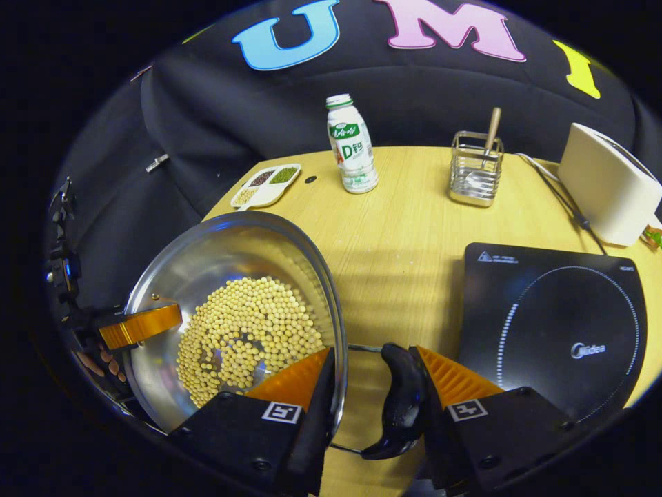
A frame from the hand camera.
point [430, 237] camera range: 28 centimeters
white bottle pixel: [350, 145]
